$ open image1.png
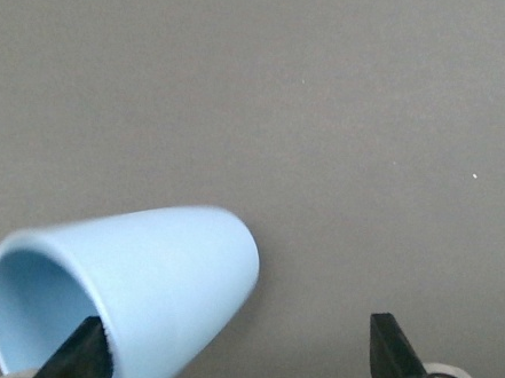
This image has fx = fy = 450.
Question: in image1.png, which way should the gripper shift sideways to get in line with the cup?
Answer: left

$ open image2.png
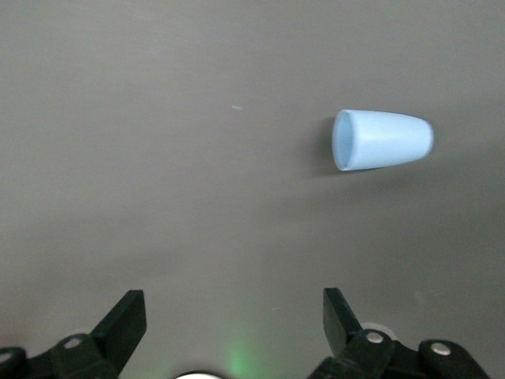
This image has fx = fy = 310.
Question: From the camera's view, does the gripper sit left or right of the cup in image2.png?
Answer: left

